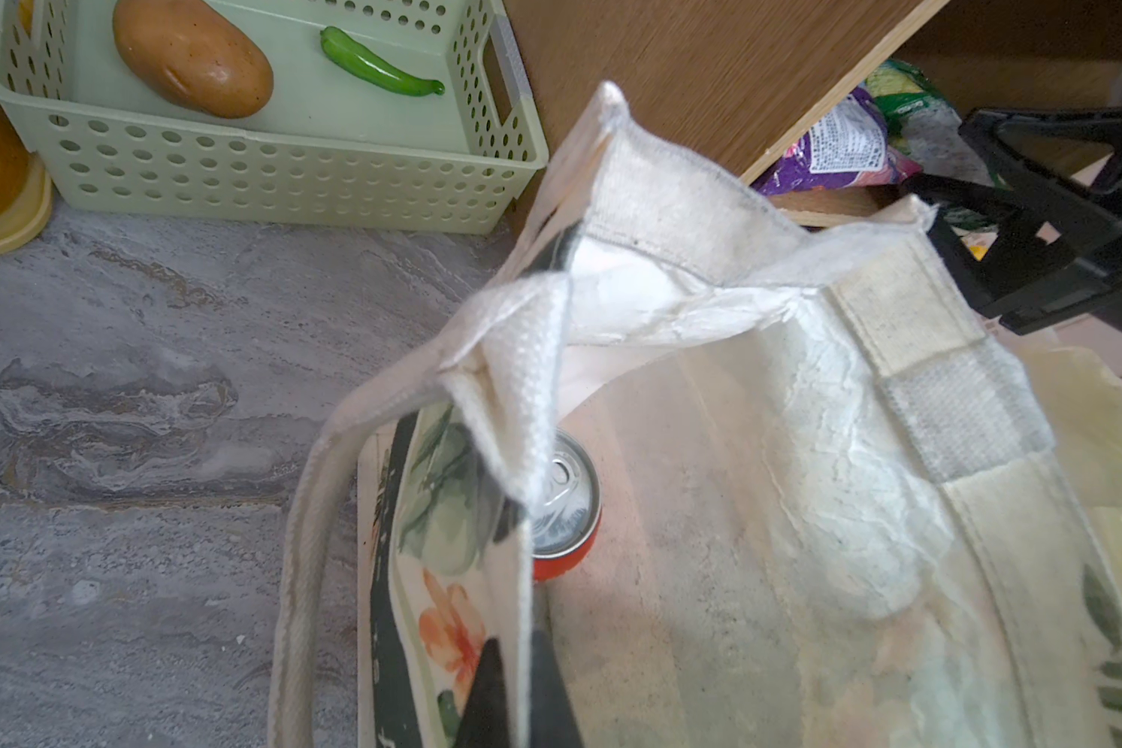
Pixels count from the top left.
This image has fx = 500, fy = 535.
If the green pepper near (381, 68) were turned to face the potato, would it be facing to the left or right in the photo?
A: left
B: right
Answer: A: left
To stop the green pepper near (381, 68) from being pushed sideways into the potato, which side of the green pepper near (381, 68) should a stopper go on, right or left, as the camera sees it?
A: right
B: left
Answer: B: left
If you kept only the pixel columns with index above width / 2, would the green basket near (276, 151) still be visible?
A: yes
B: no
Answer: B: no
